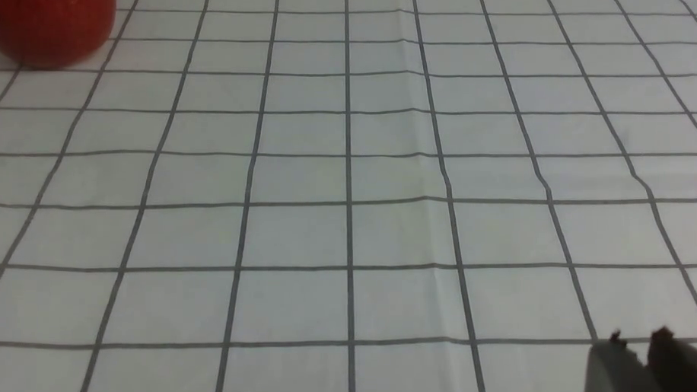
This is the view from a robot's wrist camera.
(1) Which is the far one, the point at (x=401, y=235) or the point at (x=576, y=380)?
Solution: point at (x=401, y=235)
(2) how far is the point at (x=635, y=232) from the point at (x=576, y=380) in real life
Give it in meters.
Solution: 0.091
(3) What's the distance to the point at (x=272, y=332) from the camera position (meters)?
Solution: 0.271
(4) I want to know how far the point at (x=29, y=189) is from the camera. Give it in meters.
Solution: 0.338
